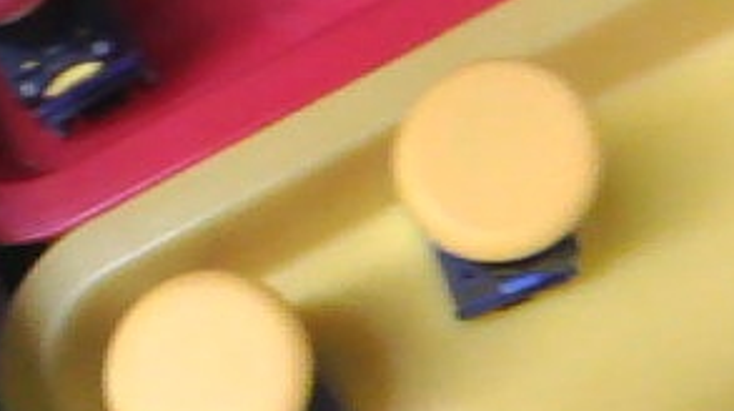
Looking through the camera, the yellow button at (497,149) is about 8.8 in away.
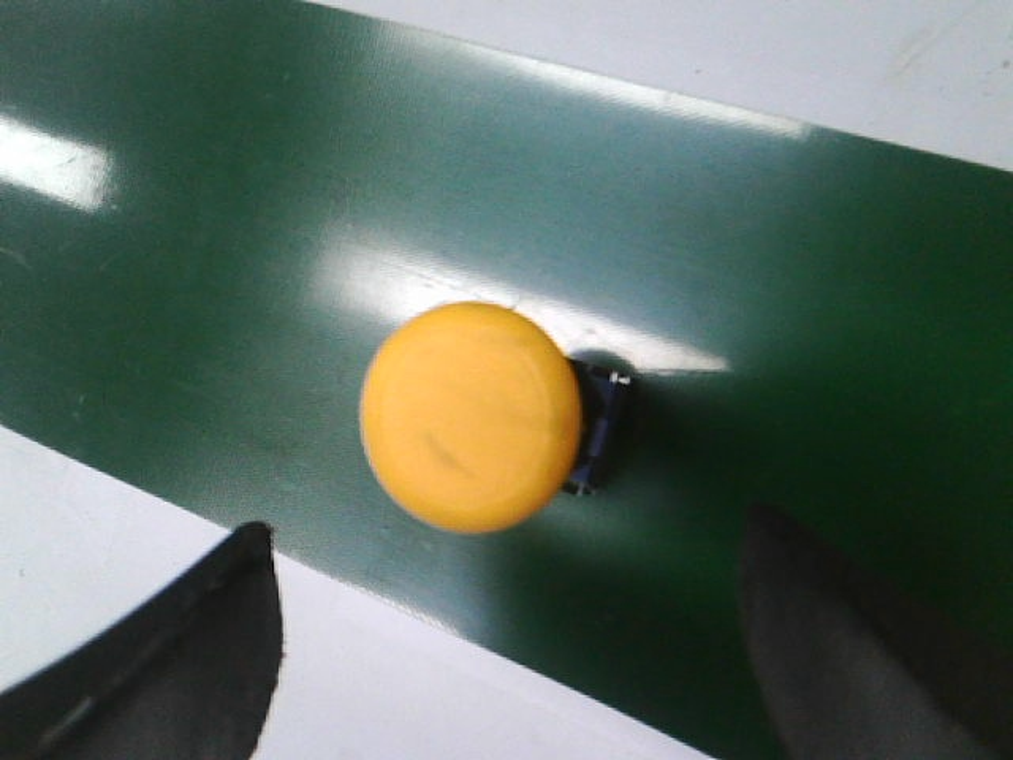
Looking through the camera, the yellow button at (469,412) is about 5.0 in away.
